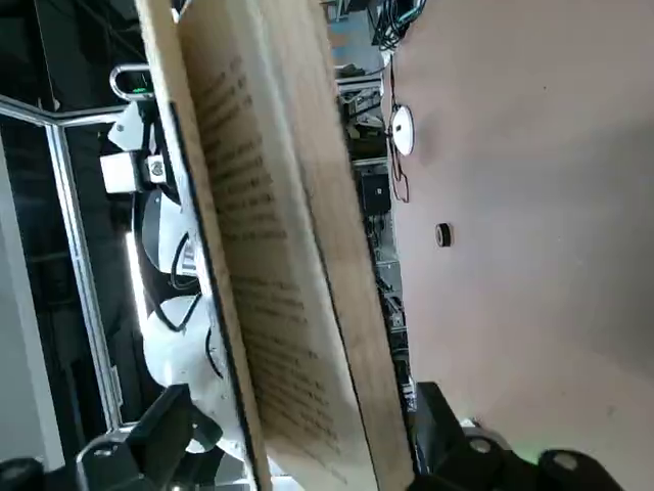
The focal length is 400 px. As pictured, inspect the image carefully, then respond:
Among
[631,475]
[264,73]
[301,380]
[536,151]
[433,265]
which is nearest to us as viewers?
[264,73]

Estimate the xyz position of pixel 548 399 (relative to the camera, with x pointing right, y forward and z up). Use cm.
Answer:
(32.6, 58.3, -22.6)

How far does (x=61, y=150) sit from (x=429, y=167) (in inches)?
47.88

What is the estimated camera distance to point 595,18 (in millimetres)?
410

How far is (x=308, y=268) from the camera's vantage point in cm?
10.7

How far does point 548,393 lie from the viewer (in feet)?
1.91

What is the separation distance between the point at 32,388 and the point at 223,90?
3010 millimetres

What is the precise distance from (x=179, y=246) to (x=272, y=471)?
12.05 inches

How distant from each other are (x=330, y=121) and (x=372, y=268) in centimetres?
4.1

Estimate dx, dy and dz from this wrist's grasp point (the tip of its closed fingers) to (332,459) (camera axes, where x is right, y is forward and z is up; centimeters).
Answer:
(1.0, -3.1, -1.3)

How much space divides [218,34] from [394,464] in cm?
13.2

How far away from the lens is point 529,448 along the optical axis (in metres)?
0.65

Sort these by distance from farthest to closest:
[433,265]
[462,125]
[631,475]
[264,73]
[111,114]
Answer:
[111,114], [433,265], [462,125], [631,475], [264,73]

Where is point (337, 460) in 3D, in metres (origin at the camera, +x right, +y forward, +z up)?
(0.003, 0.122, -0.066)

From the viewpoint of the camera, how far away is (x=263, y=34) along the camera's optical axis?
9.8cm

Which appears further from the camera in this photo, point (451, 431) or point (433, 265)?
point (433, 265)

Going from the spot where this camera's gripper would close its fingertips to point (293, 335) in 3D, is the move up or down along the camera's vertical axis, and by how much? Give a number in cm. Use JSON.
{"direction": "up", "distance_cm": 2.7}

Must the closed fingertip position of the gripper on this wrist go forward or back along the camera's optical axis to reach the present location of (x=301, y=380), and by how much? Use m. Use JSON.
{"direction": "back", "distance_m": 0.029}

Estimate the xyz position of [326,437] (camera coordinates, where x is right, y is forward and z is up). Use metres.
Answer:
(-0.001, 0.124, -0.060)

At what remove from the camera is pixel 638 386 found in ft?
1.34

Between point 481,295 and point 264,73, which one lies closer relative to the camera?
point 264,73

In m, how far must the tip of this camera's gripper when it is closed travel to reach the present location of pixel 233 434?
0.66

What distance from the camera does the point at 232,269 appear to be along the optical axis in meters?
0.14

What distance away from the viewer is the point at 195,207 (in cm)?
12.5

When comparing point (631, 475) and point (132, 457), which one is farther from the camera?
point (631, 475)

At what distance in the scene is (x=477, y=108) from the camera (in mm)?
698

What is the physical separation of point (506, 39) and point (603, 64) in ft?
0.69
